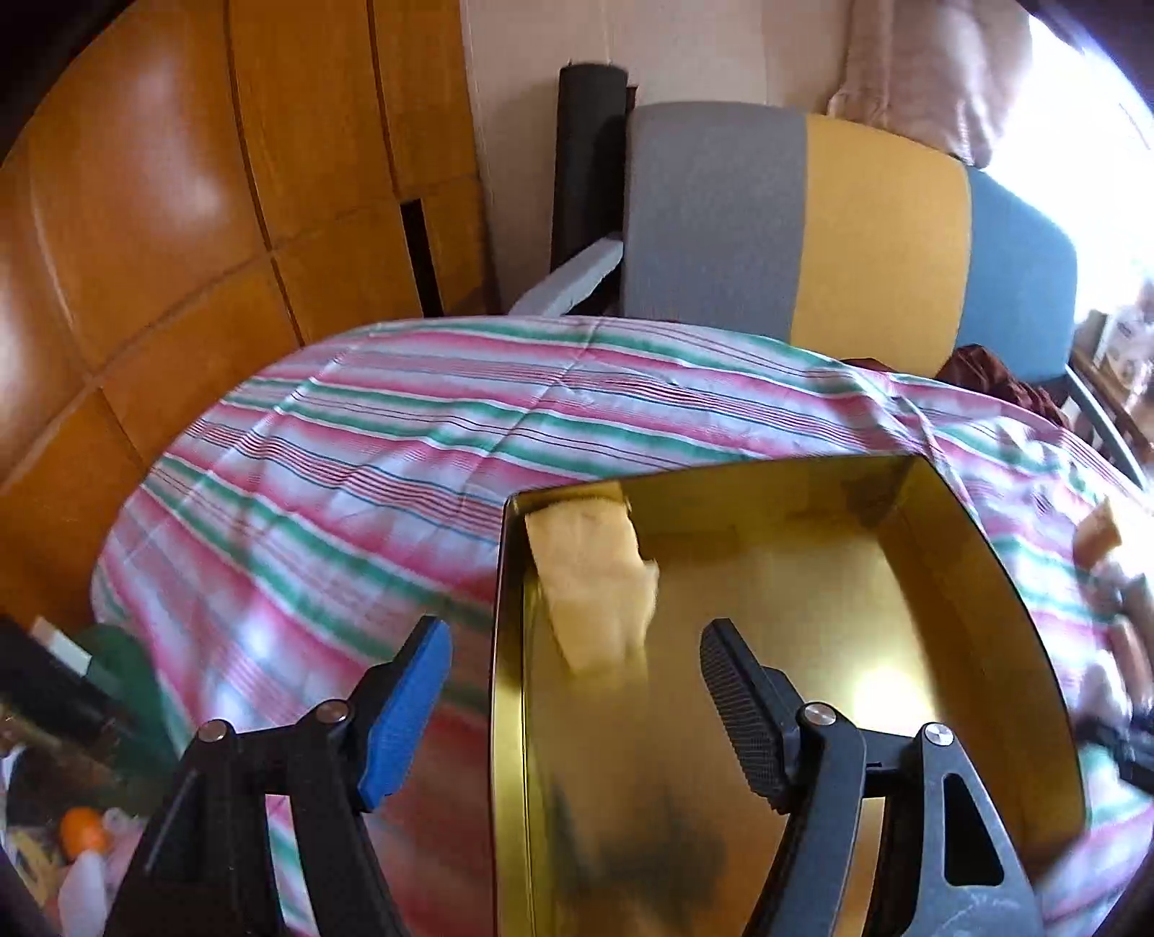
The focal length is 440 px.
If you ran np.flipud on the photo, which side would the yellow container at (851, 571) appear on, right or left?
right

If the camera turned toward the yellow container at (851, 571) and badly overshot, from which edge of the view would the yellow container at (851, 571) leave, right or left?
left

